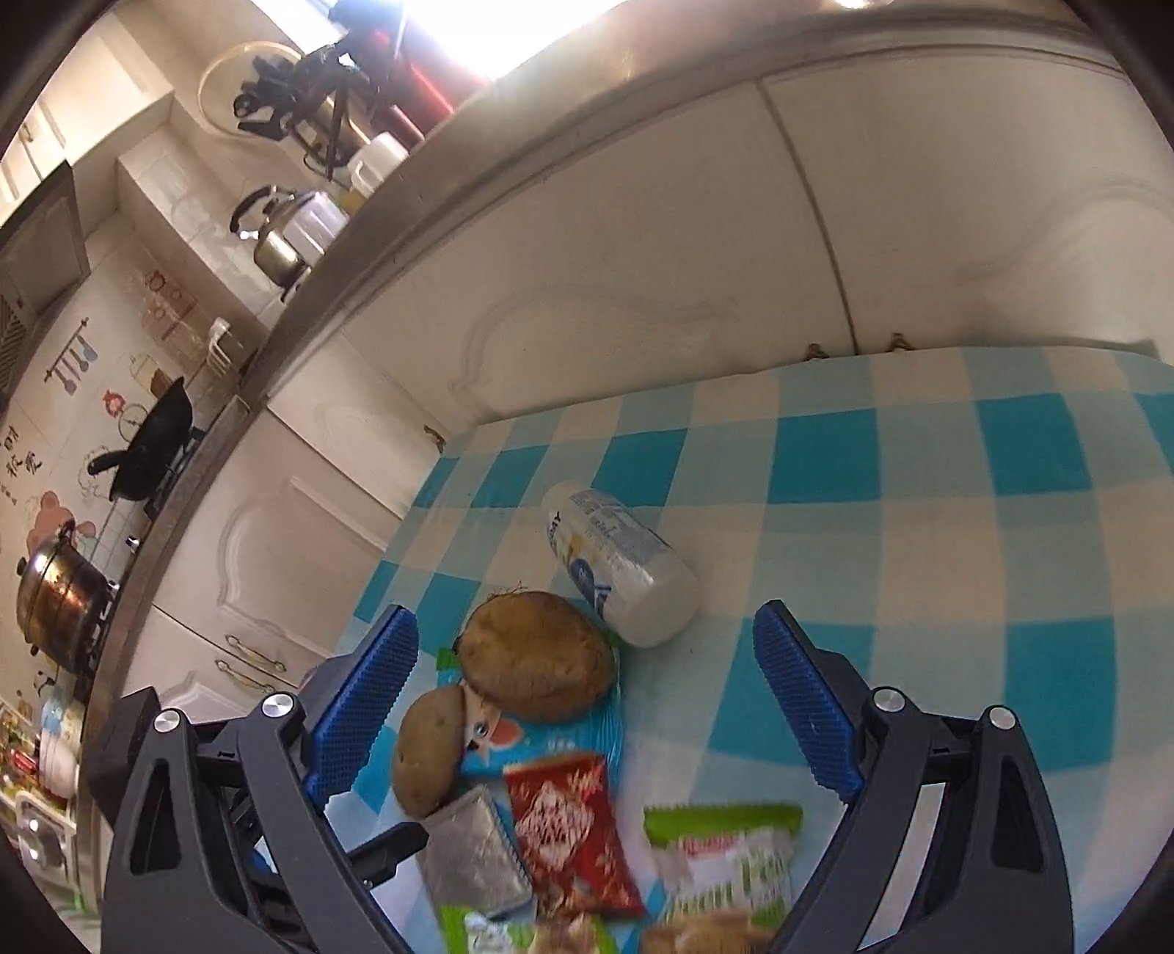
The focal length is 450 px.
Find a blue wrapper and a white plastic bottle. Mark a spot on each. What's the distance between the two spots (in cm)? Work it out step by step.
Blue wrapper: pixel (499, 740), depth ≈ 18.1 cm
White plastic bottle: pixel (629, 574), depth ≈ 16.9 cm
Offset across the image ≈ 10.0 cm
Depth offset = 18.1 - 16.9 = 1.2 cm
Total distance = √(offset across the image² + depth offset²) = √(10.0² + 1.2²) = 10.1 cm
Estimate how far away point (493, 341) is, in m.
0.335
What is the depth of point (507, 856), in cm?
14.1
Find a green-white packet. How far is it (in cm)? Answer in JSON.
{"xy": [719, 856], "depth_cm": 10.2}
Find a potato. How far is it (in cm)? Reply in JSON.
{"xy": [532, 654], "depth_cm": 18.5}
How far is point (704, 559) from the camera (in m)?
0.202
